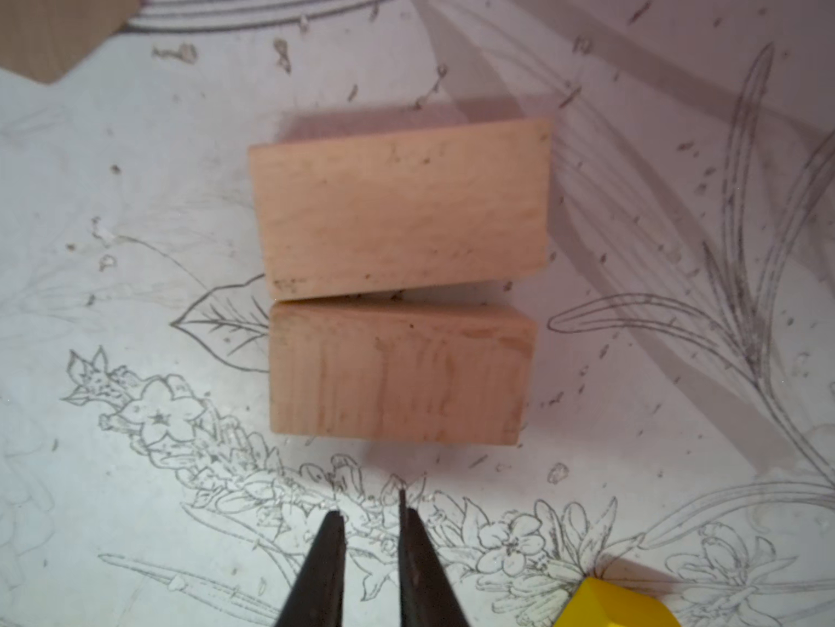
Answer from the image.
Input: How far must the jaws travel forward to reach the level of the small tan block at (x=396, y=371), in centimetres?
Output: 0.8 centimetres
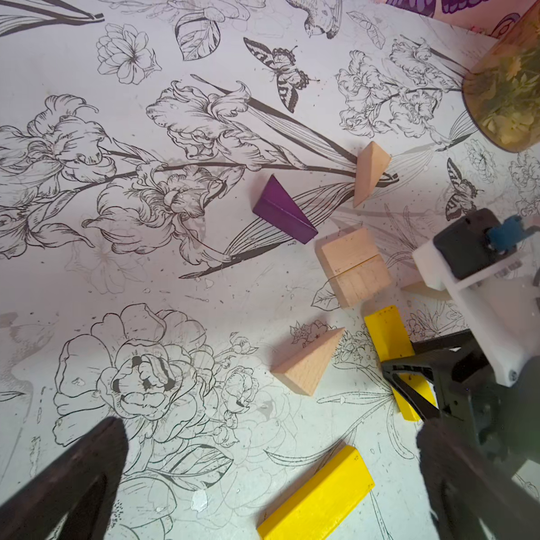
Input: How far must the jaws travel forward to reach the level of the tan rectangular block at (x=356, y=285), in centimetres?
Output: 18.2 centimetres
